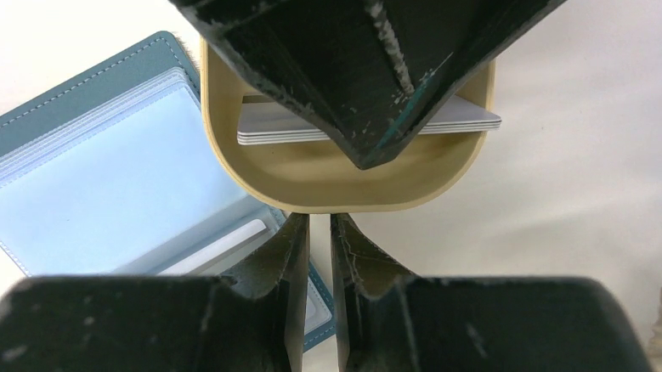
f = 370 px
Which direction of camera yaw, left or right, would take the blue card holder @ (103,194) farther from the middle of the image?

right

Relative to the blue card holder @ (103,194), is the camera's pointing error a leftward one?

no

